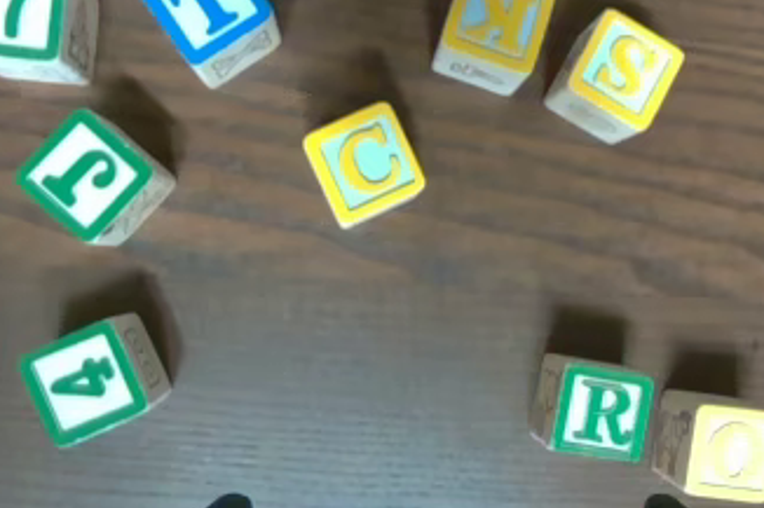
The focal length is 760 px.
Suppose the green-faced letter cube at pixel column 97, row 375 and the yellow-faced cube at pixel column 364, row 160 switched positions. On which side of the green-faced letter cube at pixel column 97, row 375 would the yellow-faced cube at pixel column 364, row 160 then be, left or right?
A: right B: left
B
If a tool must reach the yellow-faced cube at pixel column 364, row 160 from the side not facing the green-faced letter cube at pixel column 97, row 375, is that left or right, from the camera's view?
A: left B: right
B
